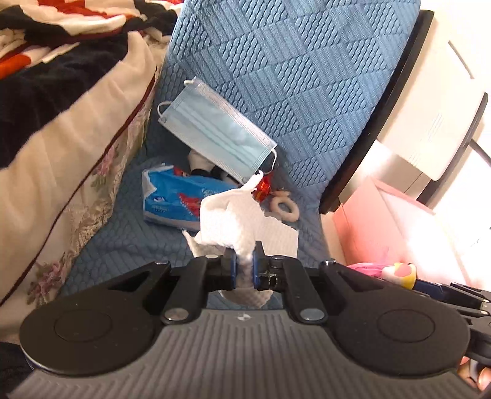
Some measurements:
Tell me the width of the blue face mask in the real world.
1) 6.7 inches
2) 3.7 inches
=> 2
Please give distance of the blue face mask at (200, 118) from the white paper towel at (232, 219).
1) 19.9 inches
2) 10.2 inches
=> 2
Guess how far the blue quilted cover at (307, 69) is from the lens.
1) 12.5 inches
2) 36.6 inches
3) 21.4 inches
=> 1
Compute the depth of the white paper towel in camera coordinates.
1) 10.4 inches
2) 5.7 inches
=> 2
